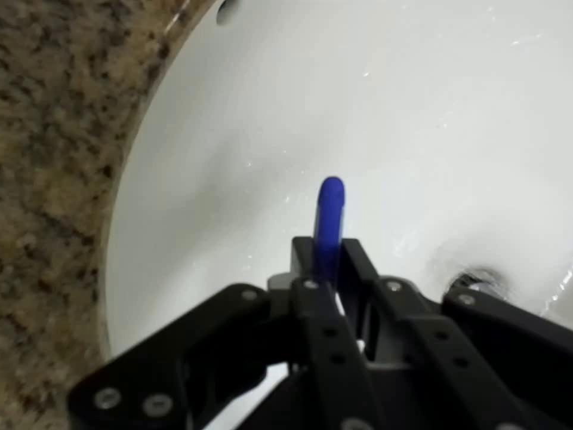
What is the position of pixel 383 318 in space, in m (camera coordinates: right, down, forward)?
(0.026, 0.028, 0.122)

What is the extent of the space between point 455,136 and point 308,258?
0.210m

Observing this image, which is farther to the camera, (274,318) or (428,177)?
(428,177)

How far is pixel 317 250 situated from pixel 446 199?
0.212 meters

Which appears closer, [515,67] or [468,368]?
[468,368]

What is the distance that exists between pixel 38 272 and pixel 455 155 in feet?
0.905

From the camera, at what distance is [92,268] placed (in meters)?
0.189

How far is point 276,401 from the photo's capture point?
0.086m

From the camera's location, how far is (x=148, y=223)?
0.203 metres

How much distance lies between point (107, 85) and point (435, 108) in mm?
217

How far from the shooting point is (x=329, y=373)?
84mm

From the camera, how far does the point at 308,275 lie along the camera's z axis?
0.134 m

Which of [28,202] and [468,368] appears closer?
[468,368]

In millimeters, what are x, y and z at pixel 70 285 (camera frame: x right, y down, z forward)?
(-96, 31, 188)

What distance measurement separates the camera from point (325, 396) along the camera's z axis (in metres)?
0.076

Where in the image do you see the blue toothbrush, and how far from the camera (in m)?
(329, 218), 0.156 m

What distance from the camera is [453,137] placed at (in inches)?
12.48

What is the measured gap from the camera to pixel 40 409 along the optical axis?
0.640 feet
